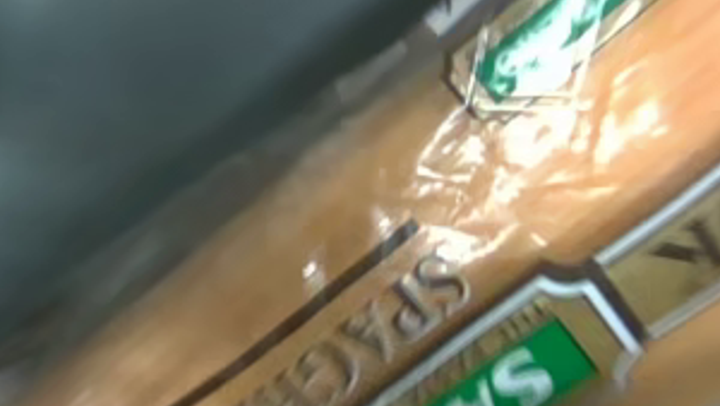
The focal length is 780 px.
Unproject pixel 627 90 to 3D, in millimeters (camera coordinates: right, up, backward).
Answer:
(32, 13, -100)

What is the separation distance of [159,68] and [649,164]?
0.094 metres

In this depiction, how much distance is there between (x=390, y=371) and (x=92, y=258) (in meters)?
0.078

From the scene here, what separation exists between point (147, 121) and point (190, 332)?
0.195ft

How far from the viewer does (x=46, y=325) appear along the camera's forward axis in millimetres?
157

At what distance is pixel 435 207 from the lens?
104 mm

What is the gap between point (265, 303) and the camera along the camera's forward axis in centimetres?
10.7

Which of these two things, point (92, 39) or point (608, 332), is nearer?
point (608, 332)

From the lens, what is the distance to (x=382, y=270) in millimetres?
105

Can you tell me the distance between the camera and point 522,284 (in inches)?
4.13

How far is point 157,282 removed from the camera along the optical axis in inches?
4.43

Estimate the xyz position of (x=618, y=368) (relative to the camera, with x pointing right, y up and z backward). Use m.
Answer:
(0.035, -0.023, -0.111)

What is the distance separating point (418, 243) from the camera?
0.342 ft

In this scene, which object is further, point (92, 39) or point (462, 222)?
point (92, 39)

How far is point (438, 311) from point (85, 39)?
9.4 centimetres

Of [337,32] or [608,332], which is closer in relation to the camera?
[608,332]

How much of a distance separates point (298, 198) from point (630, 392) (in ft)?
0.179

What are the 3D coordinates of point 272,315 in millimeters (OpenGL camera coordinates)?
(-12, -16, -107)

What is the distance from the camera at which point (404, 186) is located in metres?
0.104

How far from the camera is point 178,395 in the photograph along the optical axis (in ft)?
0.357
